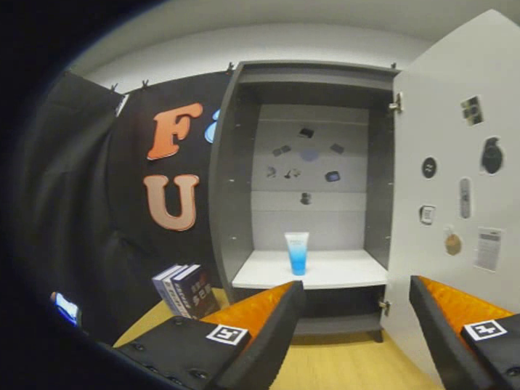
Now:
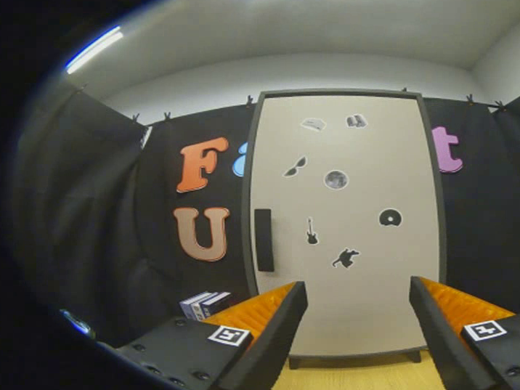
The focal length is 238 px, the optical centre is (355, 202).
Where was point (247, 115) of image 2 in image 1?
[224, 81]
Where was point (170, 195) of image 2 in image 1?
[140, 162]
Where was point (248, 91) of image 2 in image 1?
[229, 58]
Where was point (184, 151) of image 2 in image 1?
[158, 117]
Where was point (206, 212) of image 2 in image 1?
[176, 180]
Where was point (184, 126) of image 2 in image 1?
[161, 93]
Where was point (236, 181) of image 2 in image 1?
[206, 147]
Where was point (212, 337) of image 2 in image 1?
on the gripper
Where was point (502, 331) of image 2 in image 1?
on the gripper
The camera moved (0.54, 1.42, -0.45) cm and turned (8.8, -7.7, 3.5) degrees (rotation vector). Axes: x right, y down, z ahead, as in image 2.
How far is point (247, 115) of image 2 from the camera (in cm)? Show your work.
In image 1: (224, 81)
Lens distortion: too large to triangulate
Estimated depth ≈ 104.9 cm
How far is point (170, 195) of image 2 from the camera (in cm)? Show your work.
In image 1: (140, 162)
Lens distortion: too large to triangulate
Estimated depth ≈ 90.8 cm
